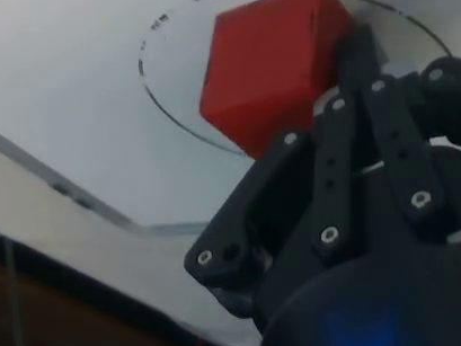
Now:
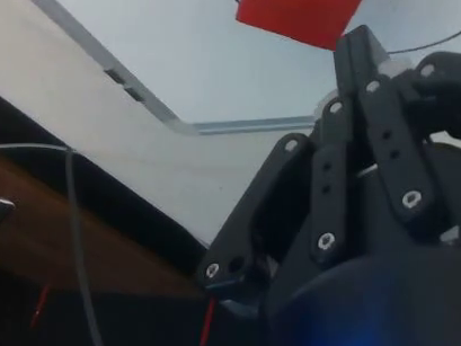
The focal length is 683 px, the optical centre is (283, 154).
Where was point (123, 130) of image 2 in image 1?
[80, 231]
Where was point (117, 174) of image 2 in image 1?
[81, 267]
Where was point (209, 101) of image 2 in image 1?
[164, 208]
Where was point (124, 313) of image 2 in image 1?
out of view
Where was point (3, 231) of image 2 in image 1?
out of view
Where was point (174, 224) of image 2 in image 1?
[146, 306]
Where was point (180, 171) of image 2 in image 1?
[146, 264]
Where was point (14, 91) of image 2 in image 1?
out of view
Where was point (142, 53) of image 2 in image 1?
[88, 170]
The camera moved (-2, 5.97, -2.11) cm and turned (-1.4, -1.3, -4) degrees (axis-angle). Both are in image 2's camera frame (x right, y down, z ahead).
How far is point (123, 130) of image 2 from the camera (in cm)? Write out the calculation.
Same point in image 1: (80, 231)
Lens distortion: small
Corrected for the turn = (80, 231) rotated by (1.4, 1.3, 4) degrees = (93, 200)
Parallax in y = 200 - 130 = 70 px
Pixels from centre = 200 - 154 = 46 px
Depth = (focal length * move down - pixels from centre * move ahead) / parallax = (683 * 5.97 - 46 * (-2.11)) / 70 = (4077.51 - (-97.06)) / 70 = 4174.57 / 70 = 59.6 cm
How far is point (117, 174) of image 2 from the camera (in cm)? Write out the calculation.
Same point in image 1: (81, 267)
Lens distortion: small
Corrected for the turn = (81, 267) rotated by (1.4, 1.3, 4) degrees = (92, 236)
Parallax in y = 236 - 174 = 62 px
Pixels from centre = 236 - 154 = 82 px
Depth = (focal length * move down - pixels from centre * move ahead) / parallax = (683 * 5.97 - 82 * (-2.11)) / 62 = (4077.51 - (-173.02)) / 62 = 4250.53 / 62 = 68.6 cm
